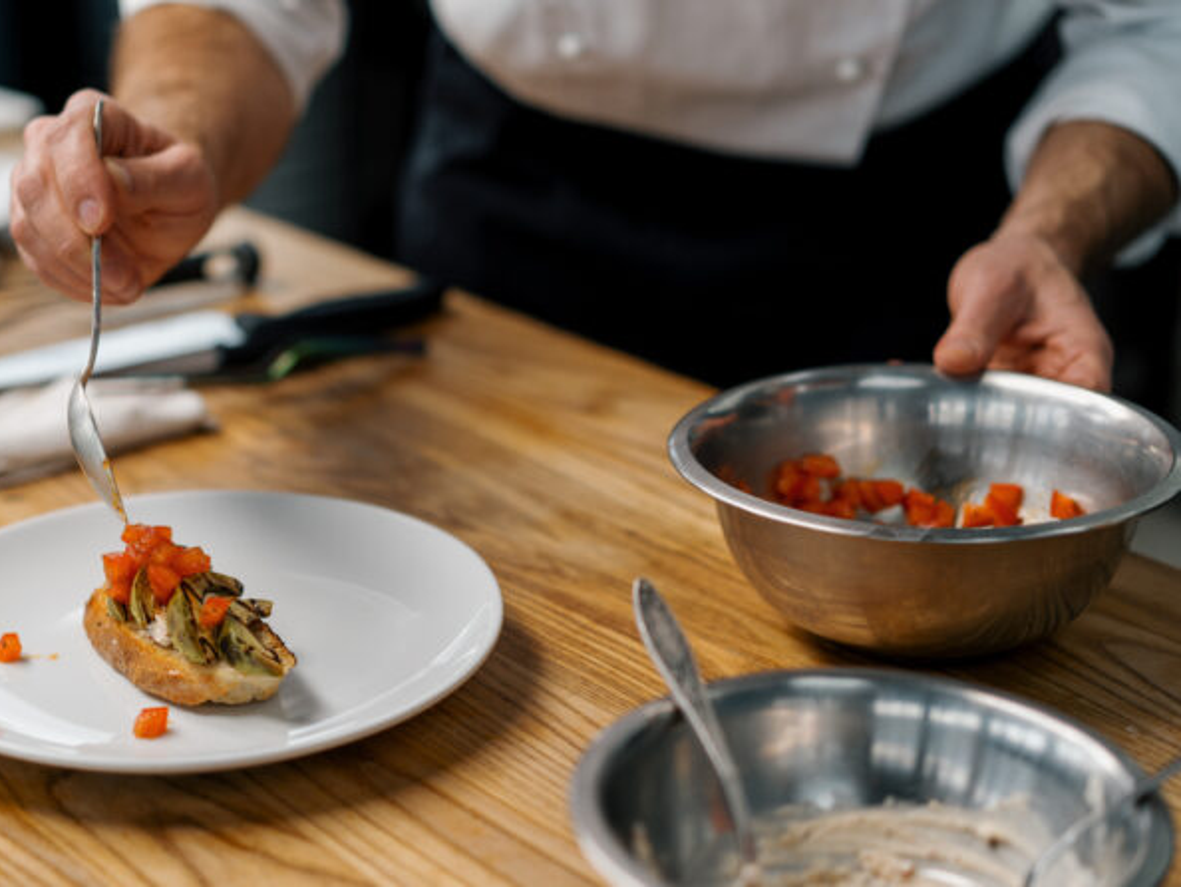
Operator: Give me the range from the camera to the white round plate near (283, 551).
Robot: About 43.4 in.
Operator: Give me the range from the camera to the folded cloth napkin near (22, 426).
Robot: About 48.1 in.
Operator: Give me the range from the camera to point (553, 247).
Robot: About 64.3 in.
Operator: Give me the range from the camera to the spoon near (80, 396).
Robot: About 43.9 in.
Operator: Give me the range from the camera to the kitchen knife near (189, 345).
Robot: About 54.1 in.
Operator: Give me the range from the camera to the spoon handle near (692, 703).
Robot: About 34.8 in.
